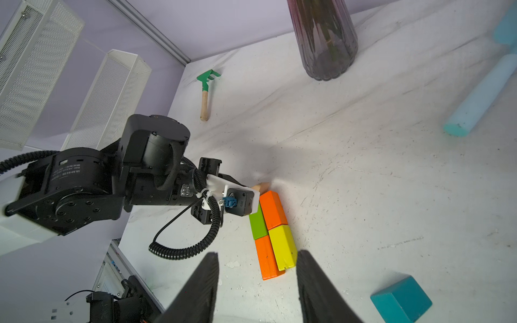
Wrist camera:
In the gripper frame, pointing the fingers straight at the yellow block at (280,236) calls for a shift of 1.6 inches right and 6.2 inches down.
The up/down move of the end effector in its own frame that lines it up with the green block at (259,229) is 6.6 inches down.
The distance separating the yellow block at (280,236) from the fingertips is 8.8 inches.
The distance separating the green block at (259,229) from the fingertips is 9.6 inches.
